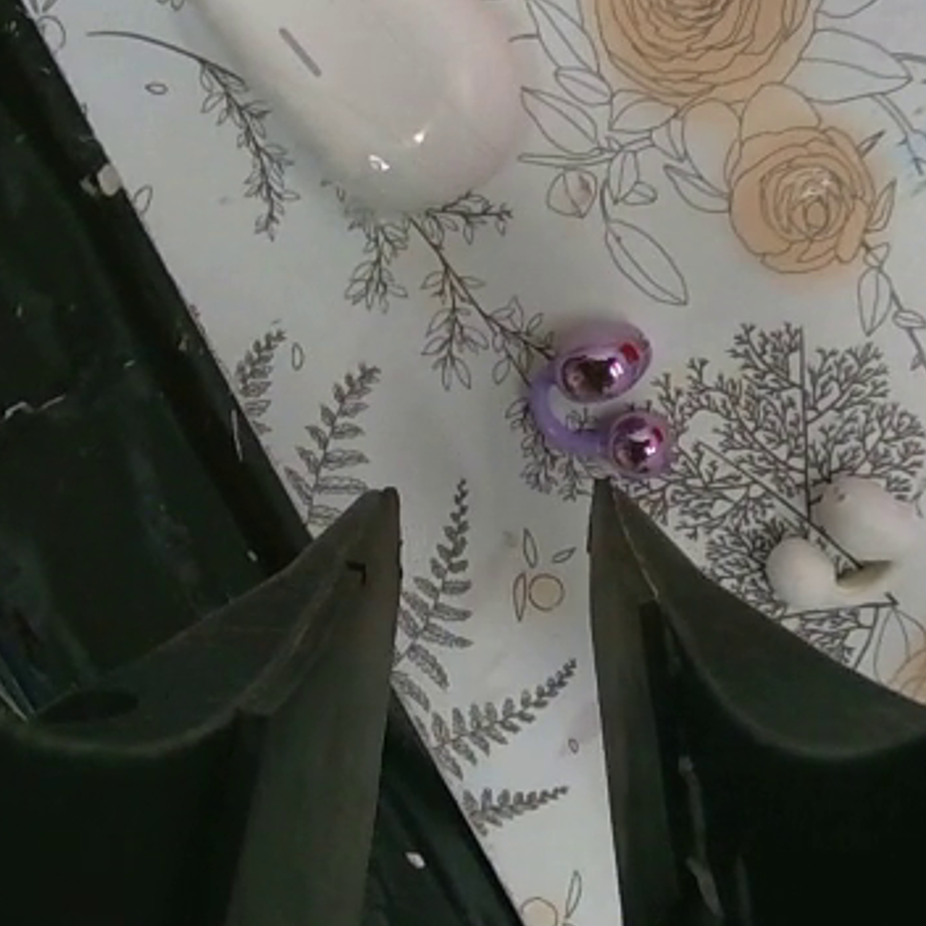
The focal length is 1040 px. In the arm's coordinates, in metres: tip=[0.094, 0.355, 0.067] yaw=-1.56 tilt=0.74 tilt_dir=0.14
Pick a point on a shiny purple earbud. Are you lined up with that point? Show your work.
Shiny purple earbud: at (603, 361)
Going straight down, the gripper lands at: (530, 439)
Error right in the picture ≈ 0.014 m
Error up in the picture ≈ 0.017 m
Picture right, in the arm's axes = (cos(yaw), sin(yaw)) = (cos(-1.56), sin(-1.56)) = (0.011, -1.000)
Picture up, in the arm's axes = (-sin(yaw), cos(yaw)) = (1.000, 0.011)
Move = error right × picture right + error up × picture up = 0.014 × (0.011, -1.000) + 0.017 × (1.000, 0.011) = (0.017, -0.014) m
New position = tip + move = (0.094, 0.355) + (0.017, -0.014) = (0.111, 0.341) m
Distance to move = √(0.017² + (-0.014)²) = 0.022 m
Lined up (within 0.02 m)? 0.022 ≥ 0.02, so no
